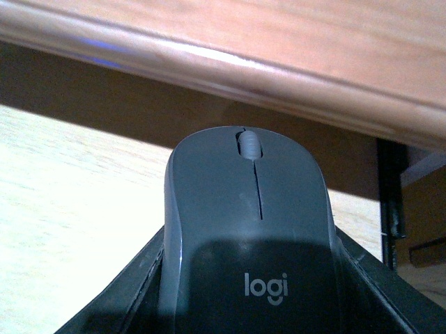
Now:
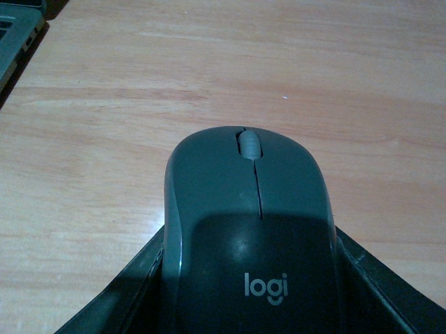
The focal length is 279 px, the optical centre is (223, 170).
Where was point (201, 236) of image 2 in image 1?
moved
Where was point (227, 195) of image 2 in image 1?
moved
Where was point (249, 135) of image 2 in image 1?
moved
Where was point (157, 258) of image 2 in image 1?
on the gripper
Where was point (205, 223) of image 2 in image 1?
moved
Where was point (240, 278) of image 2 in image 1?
moved
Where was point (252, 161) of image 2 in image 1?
moved
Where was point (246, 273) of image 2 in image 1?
moved
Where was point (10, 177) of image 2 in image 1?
out of view
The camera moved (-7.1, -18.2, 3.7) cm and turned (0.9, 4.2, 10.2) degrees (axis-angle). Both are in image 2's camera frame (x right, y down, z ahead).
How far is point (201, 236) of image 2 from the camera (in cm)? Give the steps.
Same point in image 1: it moved, so can't triangulate
Depth ≈ 7.5 cm
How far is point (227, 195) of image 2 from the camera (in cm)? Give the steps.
Same point in image 1: it moved, so can't triangulate
Depth ≈ 8.2 cm
